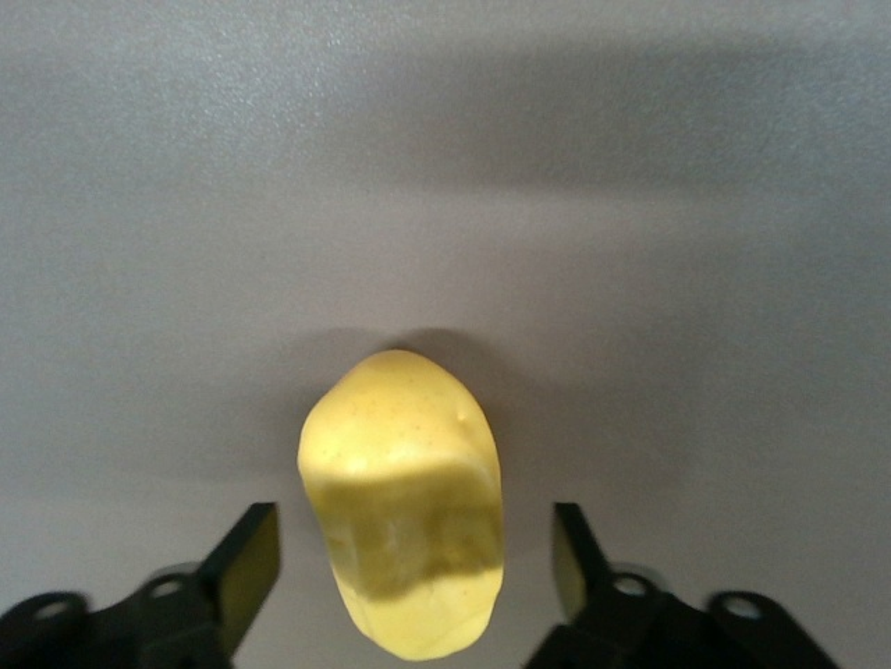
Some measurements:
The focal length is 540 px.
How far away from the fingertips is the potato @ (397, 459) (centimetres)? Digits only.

4.3

